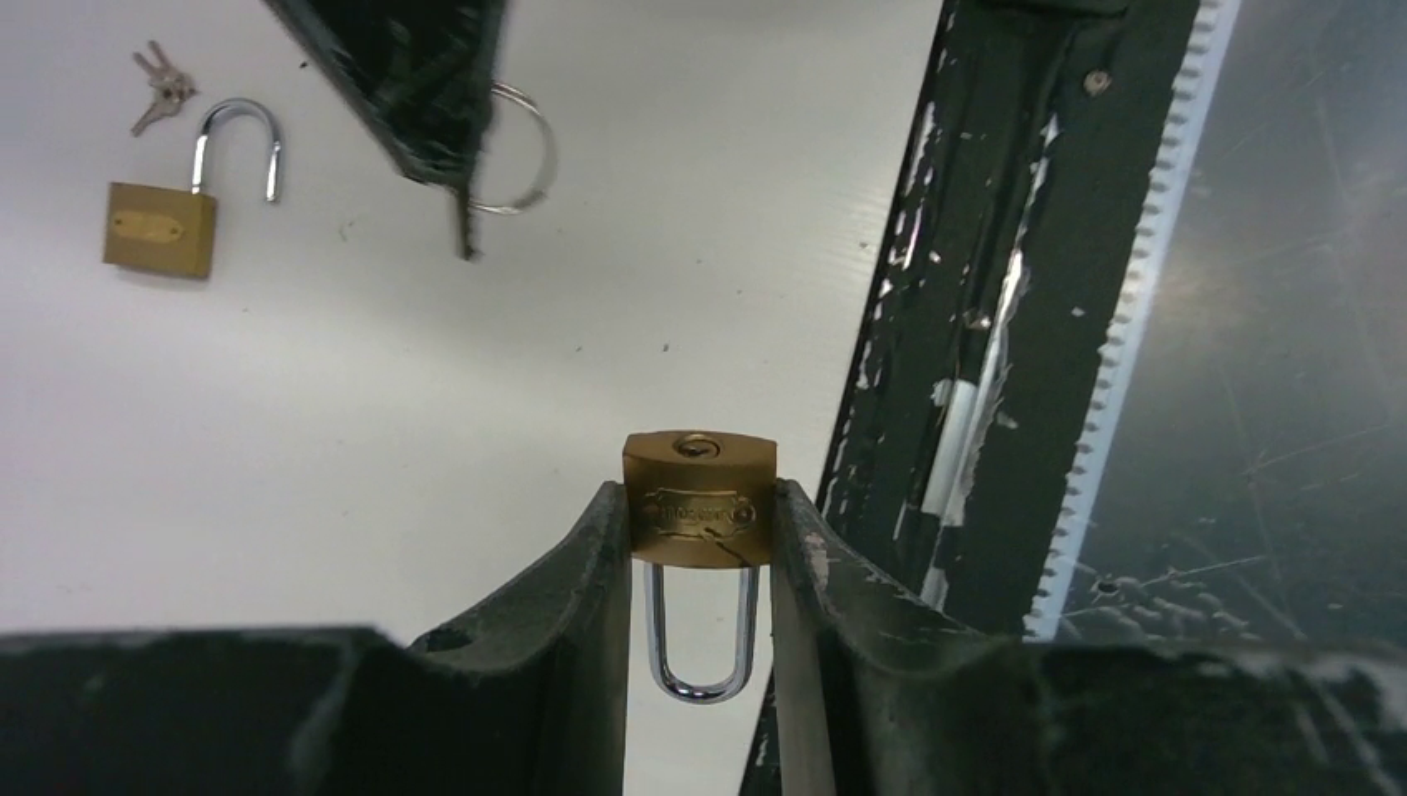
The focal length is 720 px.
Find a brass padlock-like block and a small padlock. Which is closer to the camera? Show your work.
Brass padlock-like block: pixel (701, 473), depth ≈ 13.5 cm
Small padlock: pixel (158, 216), depth ≈ 42.9 cm
Compare the depths: 13.5 < 42.9
Closer: brass padlock-like block
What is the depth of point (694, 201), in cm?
38.6
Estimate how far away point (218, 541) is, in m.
0.45
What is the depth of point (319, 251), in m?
0.43
